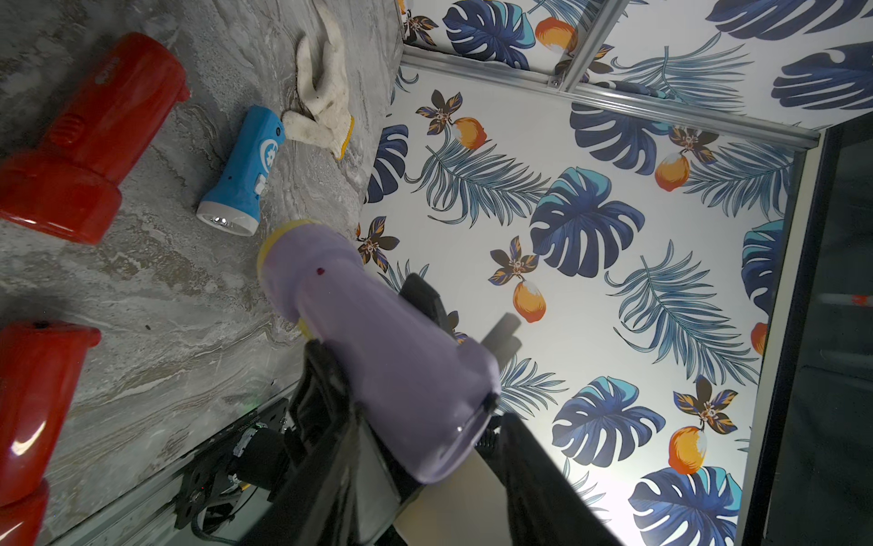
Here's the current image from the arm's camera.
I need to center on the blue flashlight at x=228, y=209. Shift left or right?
Left
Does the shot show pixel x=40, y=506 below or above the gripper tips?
Below
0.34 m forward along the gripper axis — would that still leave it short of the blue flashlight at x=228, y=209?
No
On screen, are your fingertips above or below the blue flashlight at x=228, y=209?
Below
